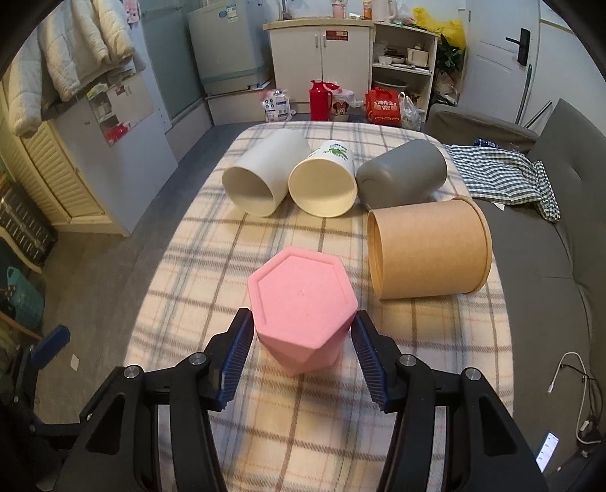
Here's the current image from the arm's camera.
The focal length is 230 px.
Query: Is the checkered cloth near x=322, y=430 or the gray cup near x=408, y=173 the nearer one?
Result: the checkered cloth
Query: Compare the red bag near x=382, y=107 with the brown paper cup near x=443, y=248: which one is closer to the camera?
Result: the brown paper cup
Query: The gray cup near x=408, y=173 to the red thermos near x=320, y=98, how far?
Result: 133.7cm
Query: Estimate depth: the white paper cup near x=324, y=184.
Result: 23.5cm
